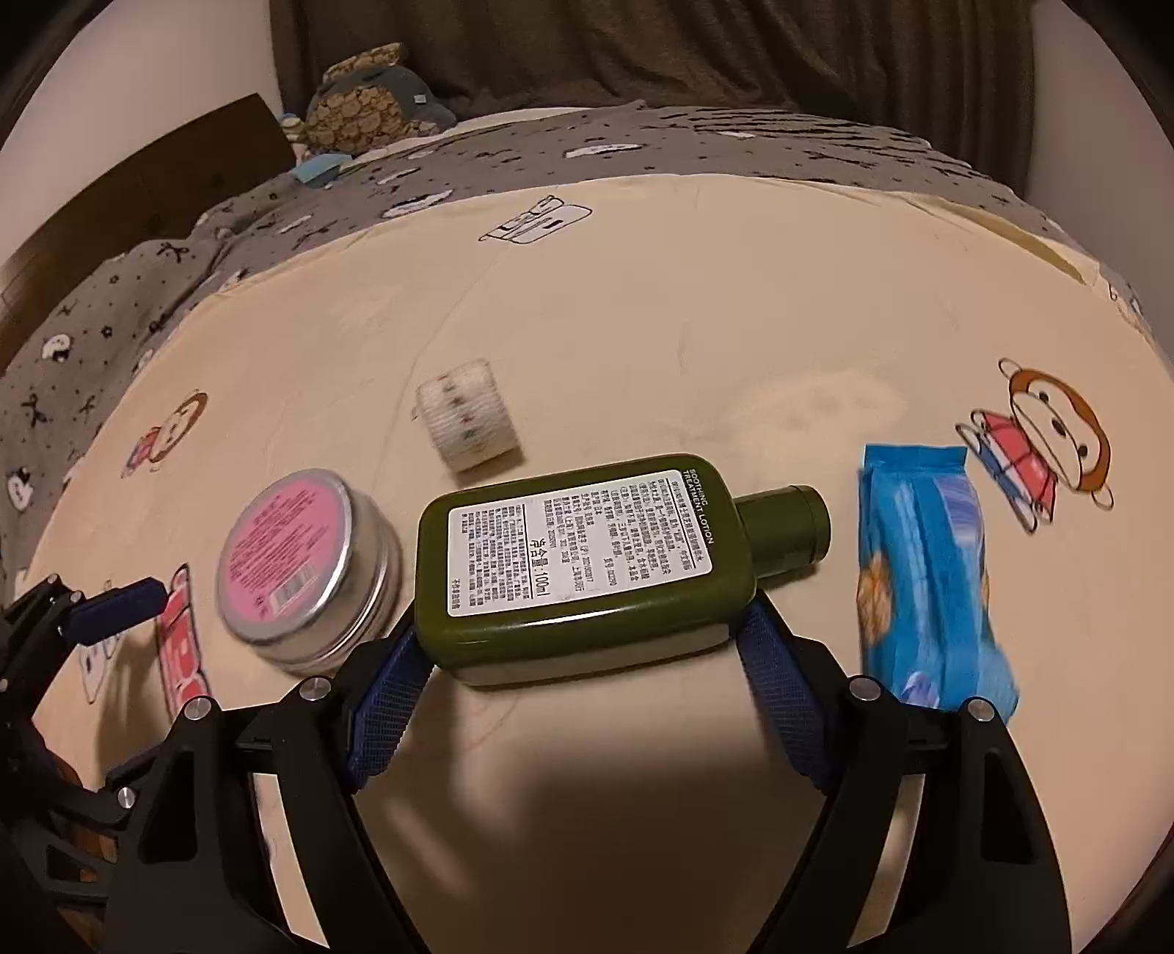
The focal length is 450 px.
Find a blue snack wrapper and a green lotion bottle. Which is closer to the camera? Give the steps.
Blue snack wrapper: pixel (931, 647), depth ≈ 7.9 cm
Green lotion bottle: pixel (633, 561), depth ≈ 9.9 cm
Comparison: 7.9 < 9.9
Closer: blue snack wrapper
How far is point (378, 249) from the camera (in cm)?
34.2
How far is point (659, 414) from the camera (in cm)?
16.2
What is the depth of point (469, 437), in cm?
14.1
